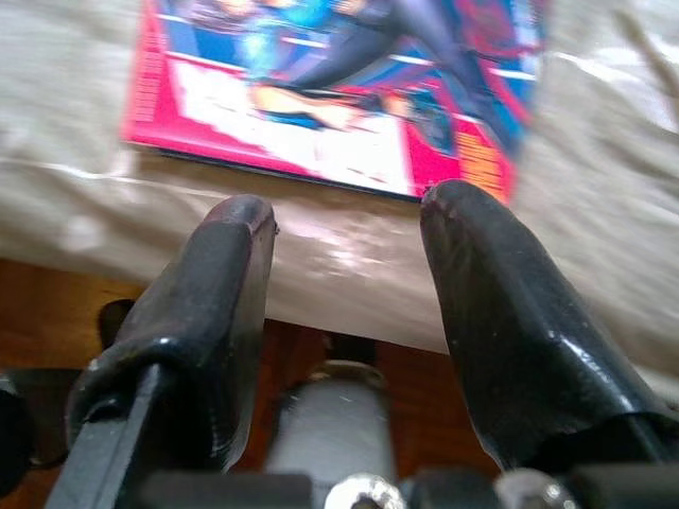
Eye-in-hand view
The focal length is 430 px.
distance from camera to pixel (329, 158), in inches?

9.5in.

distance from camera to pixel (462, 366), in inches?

3.0in.

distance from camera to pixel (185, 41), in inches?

9.5in.

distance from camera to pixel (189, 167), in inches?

9.8in.

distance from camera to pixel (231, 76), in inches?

9.5in.

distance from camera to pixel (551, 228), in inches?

9.5in.

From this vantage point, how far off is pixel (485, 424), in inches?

2.8in.

